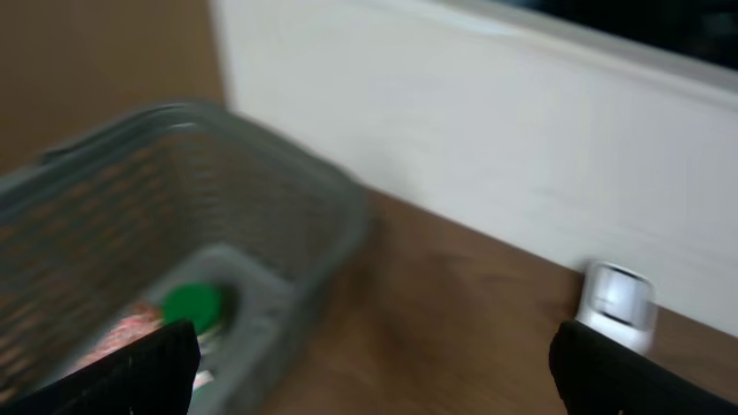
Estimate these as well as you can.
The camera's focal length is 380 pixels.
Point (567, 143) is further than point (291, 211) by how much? about 8.4 cm
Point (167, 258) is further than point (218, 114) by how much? about 9.6 cm
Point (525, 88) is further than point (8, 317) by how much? about 14.6 cm
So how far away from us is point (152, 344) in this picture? about 8.1 cm
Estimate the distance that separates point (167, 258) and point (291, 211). about 21.9 cm
